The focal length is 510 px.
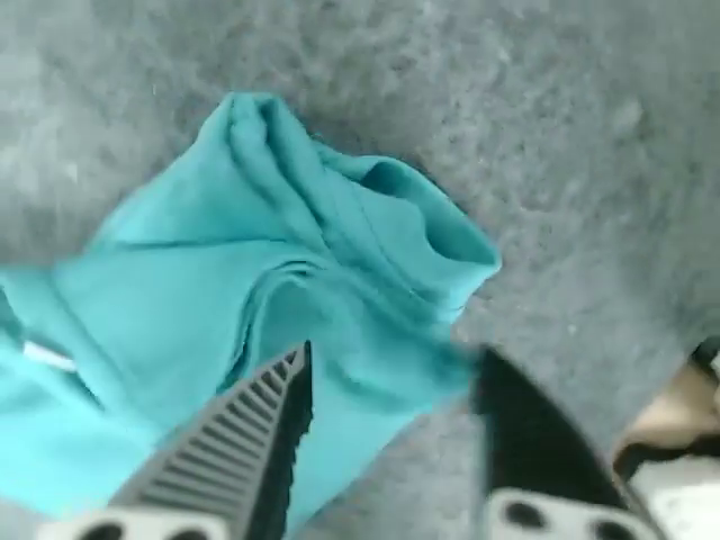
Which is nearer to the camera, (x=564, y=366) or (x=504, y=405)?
(x=504, y=405)

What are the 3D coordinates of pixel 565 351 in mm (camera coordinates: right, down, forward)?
(73, 28, 172)

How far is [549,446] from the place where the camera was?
0.090 m

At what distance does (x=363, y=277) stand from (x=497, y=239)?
42 millimetres

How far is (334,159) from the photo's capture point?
0.459ft

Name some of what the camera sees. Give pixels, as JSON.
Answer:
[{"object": "teal shirt", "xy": [225, 259]}, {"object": "small white tag", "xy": [47, 357]}]

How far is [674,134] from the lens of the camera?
0.137 metres

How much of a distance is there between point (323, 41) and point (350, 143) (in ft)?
0.087

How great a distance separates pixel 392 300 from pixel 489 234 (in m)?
0.035

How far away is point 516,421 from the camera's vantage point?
0.097m

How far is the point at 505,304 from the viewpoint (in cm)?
16.4

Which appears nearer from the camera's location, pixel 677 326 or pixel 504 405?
pixel 504 405

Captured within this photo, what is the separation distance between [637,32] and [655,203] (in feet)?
0.156

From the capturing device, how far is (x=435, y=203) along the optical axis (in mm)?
147

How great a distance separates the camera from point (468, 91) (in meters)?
0.134

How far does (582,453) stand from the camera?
0.088 meters

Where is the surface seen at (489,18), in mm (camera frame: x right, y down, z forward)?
(34, -61, 125)
